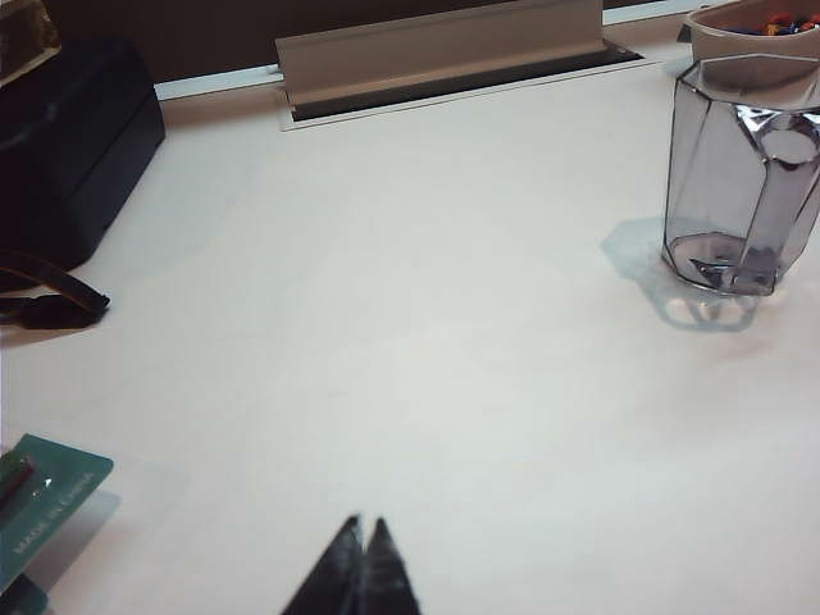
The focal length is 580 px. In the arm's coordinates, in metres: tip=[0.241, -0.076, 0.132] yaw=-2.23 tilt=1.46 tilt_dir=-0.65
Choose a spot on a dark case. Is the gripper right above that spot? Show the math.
Dark case: at (81, 118)
Going straight down, the gripper lands: below the picture
Gap right in the picture: about -0.231 m
Gap up in the picture: about 0.345 m
Picture right, in the arm's axes = (cos(yaw), sin(yaw)) = (cos(-2.23), sin(-2.23)) = (-0.612, -0.790)
Picture up, in the arm's axes = (-sin(yaw), cos(yaw)) = (0.790, -0.612)
Move = gap right * picture right + gap up * picture up = -0.231 * (-0.612, -0.790) + 0.345 * (0.790, -0.612) = (0.414, -0.029) m
Target = tip + move = (0.241, -0.076) + (0.414, -0.029) = (0.655, -0.105) m
Distance to move = sqrt(0.414^2 + (-0.029)^2) = 0.415 m
Lined up (within 0.02 m)? 0.415 >= 0.02, so no
